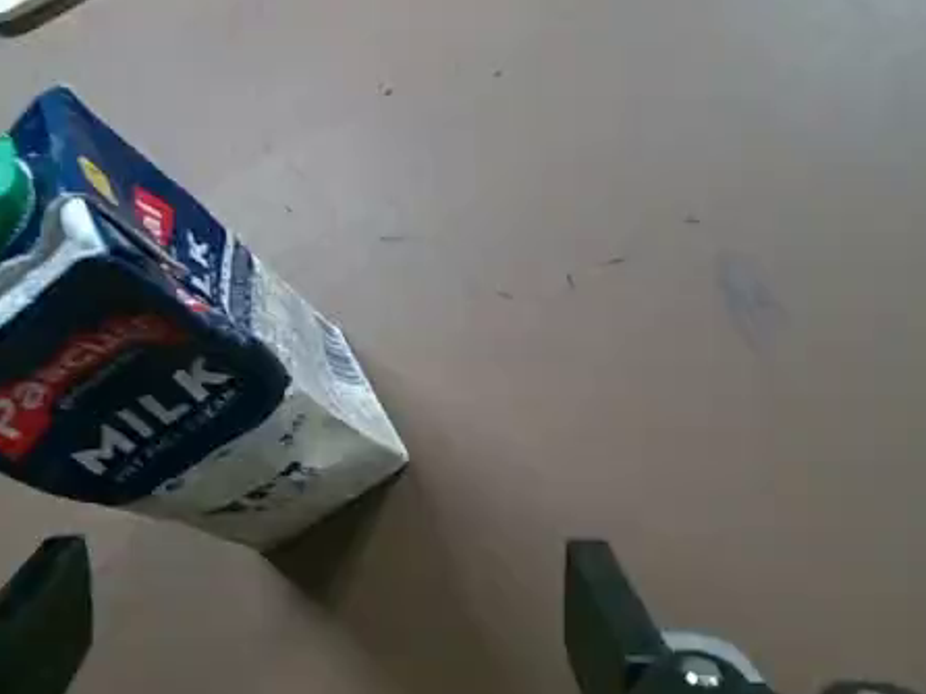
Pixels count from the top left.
**Question:** Fingertips: closer than 14 centimetres to the blue milk carton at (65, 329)? True or false?
**Answer:** True.

